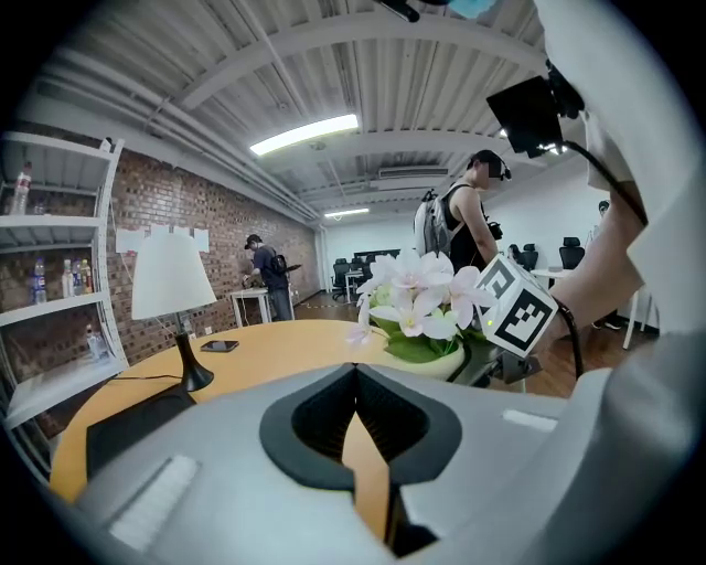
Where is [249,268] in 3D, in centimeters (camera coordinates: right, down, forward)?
(-171.1, -22.1, 248.5)

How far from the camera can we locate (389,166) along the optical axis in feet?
9.634

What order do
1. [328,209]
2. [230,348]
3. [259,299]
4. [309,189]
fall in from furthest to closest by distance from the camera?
[328,209]
[309,189]
[259,299]
[230,348]

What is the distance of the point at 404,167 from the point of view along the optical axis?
110.33 inches

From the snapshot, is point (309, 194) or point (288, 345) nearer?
point (288, 345)

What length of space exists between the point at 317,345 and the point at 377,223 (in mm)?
4953

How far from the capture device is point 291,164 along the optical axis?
222.0 centimetres

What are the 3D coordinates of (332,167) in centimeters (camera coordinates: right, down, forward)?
(-33.8, -185.9, 236.5)

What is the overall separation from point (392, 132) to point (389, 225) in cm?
309.6

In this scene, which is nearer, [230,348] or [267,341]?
[230,348]

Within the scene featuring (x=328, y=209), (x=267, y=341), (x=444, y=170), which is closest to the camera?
(x=267, y=341)

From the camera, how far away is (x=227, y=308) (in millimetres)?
1966

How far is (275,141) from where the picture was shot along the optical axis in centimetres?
135.0

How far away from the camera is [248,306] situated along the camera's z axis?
229.2cm

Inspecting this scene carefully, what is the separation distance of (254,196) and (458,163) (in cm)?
392.5

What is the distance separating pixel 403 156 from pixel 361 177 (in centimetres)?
108.7

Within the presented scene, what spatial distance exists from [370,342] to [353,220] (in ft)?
16.330

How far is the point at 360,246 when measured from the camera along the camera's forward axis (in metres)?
5.168

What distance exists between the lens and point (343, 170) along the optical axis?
302.7 centimetres

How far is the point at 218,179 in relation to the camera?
173.4 centimetres

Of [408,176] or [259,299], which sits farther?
[408,176]

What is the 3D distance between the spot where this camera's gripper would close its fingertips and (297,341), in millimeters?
531

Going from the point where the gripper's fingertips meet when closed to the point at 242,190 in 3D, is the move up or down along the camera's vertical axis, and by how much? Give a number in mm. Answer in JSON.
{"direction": "up", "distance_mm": 1559}

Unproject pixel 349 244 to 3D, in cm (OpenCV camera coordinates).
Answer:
(-14.1, -119.8, 519.6)

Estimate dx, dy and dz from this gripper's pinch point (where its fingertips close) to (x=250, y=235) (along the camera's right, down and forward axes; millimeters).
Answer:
(-1493, -728, 2034)

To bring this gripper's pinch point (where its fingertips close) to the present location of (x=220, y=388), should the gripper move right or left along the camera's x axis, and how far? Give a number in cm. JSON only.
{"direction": "left", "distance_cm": 31.7}

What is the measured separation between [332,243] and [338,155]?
127.15 inches
